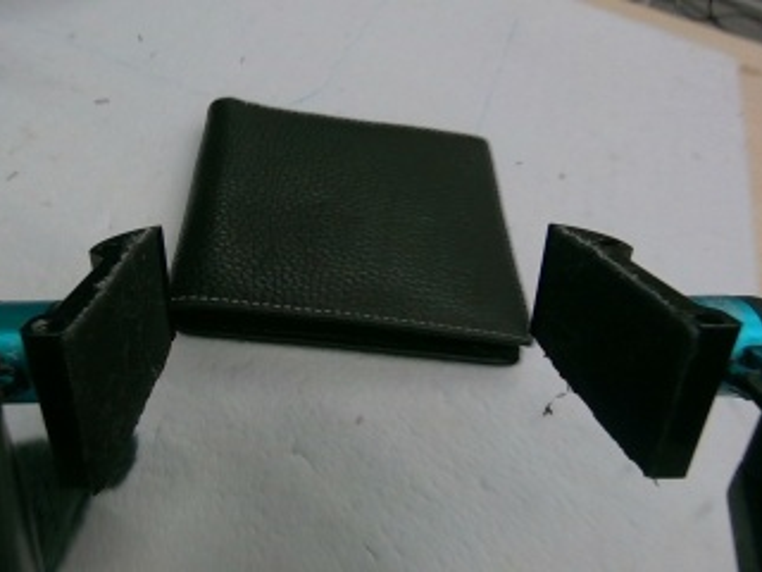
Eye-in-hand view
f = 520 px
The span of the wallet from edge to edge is eleven centimetres.
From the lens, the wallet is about sixteen centimetres away.
